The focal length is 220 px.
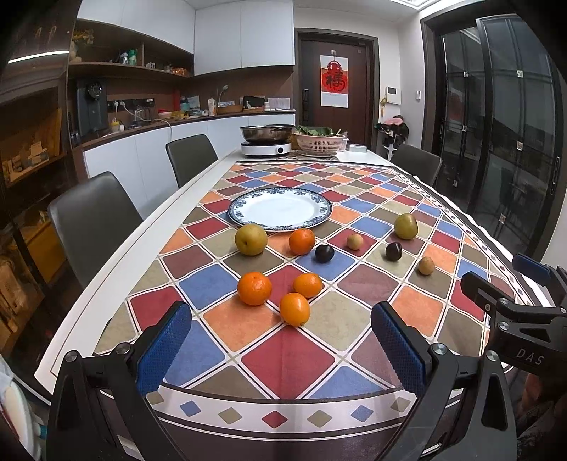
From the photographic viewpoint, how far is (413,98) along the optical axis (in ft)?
5.24

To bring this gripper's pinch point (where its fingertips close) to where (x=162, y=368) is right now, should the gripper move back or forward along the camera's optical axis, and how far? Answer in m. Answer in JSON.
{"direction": "back", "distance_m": 0.061}

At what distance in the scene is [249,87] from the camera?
6.286 ft

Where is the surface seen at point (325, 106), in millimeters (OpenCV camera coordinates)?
(519, -1584, 2181)

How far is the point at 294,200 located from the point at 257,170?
0.33 meters

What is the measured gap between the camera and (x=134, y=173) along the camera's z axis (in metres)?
0.96

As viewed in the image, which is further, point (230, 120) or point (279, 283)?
point (230, 120)

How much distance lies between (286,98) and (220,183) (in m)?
1.92

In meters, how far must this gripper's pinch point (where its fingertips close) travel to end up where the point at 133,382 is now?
0.10

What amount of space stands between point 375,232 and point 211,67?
225.1cm

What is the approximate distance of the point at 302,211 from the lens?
457 mm

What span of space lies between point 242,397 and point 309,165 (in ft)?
2.65

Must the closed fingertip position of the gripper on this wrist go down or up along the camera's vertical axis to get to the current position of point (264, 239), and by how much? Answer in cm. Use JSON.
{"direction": "up", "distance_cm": 3.8}

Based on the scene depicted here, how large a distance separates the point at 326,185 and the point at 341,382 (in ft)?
1.77

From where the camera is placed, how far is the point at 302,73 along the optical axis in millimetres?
1974

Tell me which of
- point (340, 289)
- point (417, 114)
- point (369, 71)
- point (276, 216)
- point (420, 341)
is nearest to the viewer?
point (420, 341)

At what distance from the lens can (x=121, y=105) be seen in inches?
41.52

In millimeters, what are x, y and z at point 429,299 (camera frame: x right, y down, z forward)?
(202, 79, 238)

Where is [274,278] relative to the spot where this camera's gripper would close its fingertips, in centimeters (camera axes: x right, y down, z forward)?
(-0.9, 1.6, 16.0)

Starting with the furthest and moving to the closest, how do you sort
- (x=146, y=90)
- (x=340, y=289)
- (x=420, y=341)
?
(x=146, y=90)
(x=340, y=289)
(x=420, y=341)

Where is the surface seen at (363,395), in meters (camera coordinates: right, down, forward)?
(0.075, 0.140, 0.150)

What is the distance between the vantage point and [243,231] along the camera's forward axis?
31.3cm

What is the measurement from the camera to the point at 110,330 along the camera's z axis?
0.19m

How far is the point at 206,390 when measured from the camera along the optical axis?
0.518 ft

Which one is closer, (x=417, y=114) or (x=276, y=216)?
(x=276, y=216)

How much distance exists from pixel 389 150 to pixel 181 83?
2411 millimetres

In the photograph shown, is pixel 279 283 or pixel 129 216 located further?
pixel 129 216
